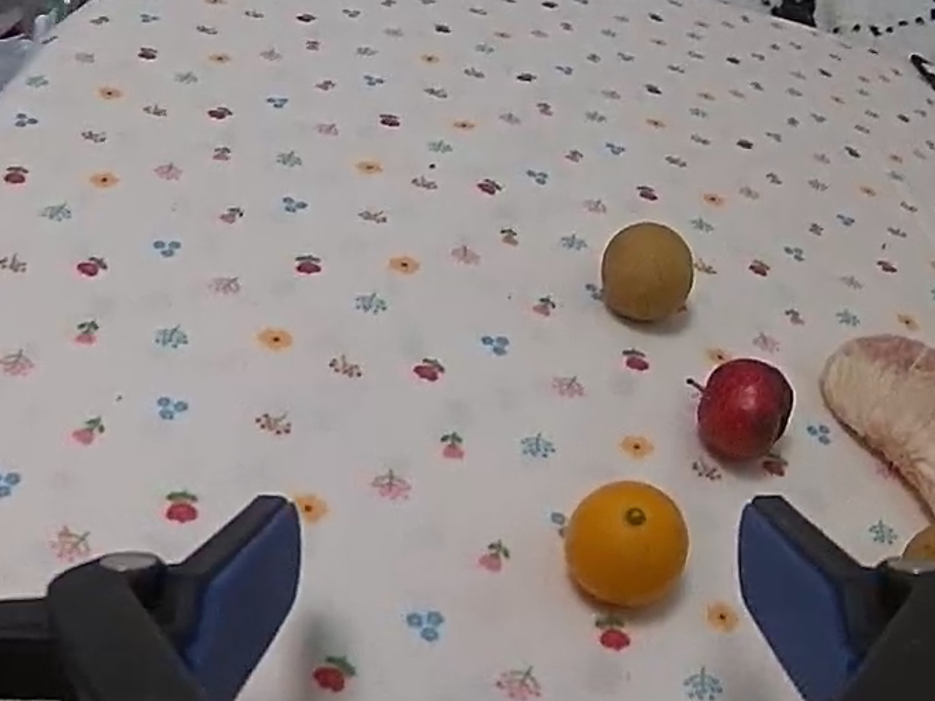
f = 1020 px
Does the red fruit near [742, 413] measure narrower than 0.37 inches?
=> no
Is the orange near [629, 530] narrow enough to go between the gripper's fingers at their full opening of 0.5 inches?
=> no
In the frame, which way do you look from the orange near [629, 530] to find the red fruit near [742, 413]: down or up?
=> up
